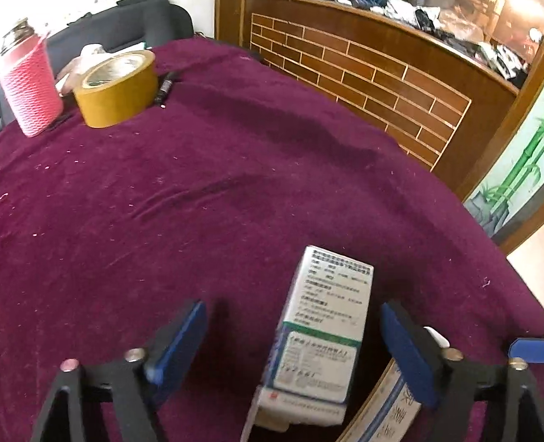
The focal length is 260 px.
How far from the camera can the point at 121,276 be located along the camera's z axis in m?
0.136

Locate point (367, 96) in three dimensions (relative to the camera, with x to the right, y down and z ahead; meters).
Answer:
(0.293, -0.399, 0.697)

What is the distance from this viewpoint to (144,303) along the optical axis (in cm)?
12.8

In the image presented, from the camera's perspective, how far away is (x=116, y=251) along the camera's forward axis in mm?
146

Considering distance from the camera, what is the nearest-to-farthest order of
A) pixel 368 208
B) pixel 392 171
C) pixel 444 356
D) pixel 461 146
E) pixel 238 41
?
pixel 444 356 < pixel 368 208 < pixel 392 171 < pixel 461 146 < pixel 238 41

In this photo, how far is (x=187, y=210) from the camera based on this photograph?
16.6 centimetres

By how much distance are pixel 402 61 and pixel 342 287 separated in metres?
0.726

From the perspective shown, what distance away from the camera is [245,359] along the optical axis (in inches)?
4.52

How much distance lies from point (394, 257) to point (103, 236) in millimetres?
200

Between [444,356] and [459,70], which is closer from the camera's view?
[444,356]

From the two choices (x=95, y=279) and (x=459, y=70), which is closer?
(x=95, y=279)

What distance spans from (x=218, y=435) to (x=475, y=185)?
2.854 ft

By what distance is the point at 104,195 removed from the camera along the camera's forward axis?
0.565 ft

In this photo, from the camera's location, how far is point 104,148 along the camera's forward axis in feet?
0.677

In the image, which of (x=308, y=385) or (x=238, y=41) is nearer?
(x=308, y=385)

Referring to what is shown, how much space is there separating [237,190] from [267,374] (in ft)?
0.409

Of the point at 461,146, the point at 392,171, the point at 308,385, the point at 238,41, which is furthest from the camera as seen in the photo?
the point at 238,41

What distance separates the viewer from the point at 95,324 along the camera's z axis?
4.57 inches

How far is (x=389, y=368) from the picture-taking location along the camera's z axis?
0.099m

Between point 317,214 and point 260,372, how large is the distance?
0.105m

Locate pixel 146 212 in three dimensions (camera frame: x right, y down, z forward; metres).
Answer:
(-0.089, -0.007, 0.165)

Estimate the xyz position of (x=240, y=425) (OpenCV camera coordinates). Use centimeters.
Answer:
(-1.8, 9.8, 9.3)

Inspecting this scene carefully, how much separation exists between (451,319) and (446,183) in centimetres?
73.5
